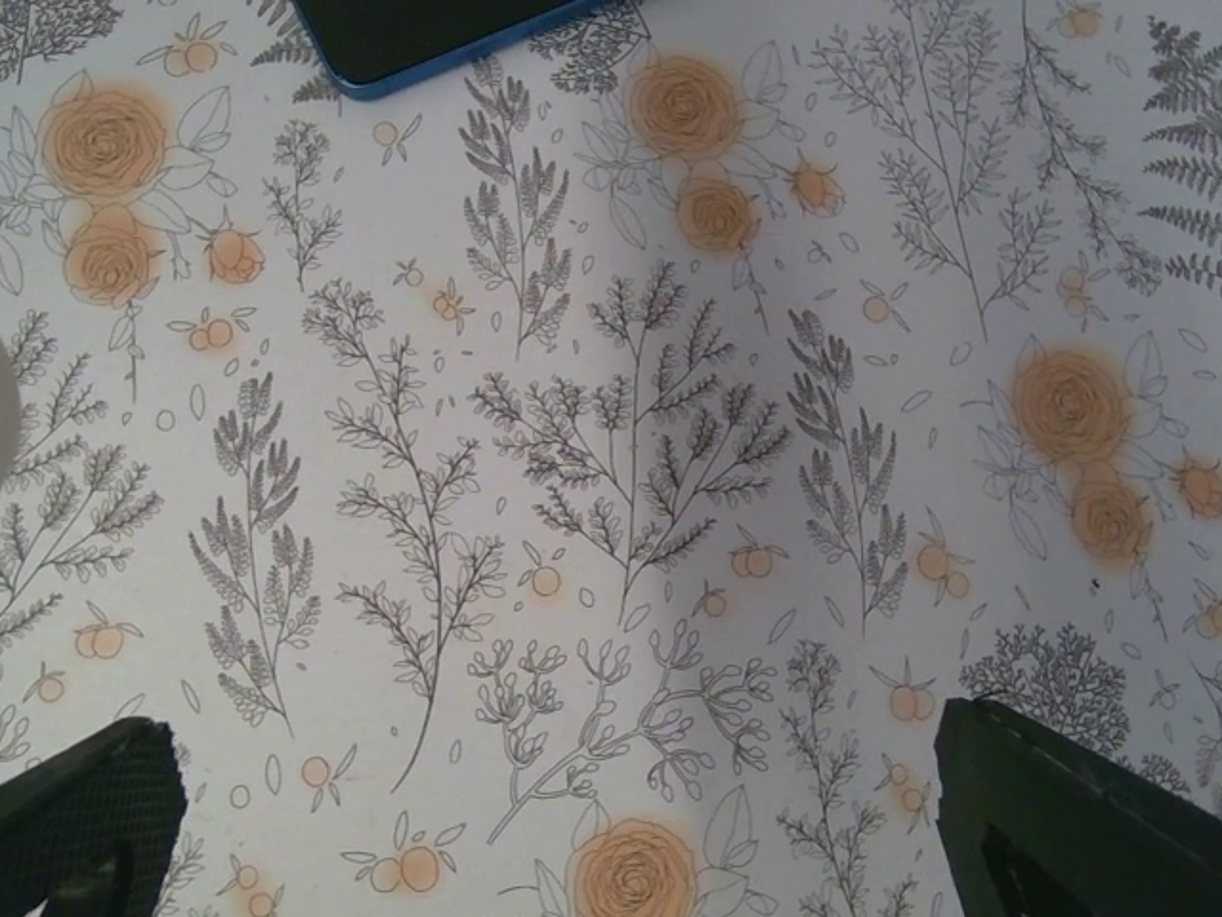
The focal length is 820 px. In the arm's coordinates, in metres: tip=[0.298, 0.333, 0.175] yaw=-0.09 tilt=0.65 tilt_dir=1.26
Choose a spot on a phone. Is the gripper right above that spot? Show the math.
Phone: at (392, 42)
Where the gripper would land: (488, 673)
Error right in the image ≈ -0.035 m
Error up in the image ≈ 0.207 m
Image right, in the arm's axes = (cos(yaw), sin(yaw)) = (cos(-0.09), sin(-0.09)) = (0.996, -0.090)
Image up, in the arm's axes = (-sin(yaw), cos(yaw)) = (0.090, 0.996)
Move = error right · image right + error up · image up = -0.035 · (0.996, -0.090) + 0.207 · (0.090, 0.996) = (-0.016, 0.209) m
New position = tip + move = (0.298, 0.333) + (-0.016, 0.209) = (0.282, 0.542) m
Length of the move = √((-0.016)² + 0.209²) = 0.210 m
Lined up (within 0.02 m)? 0.210 ≥ 0.02, so no
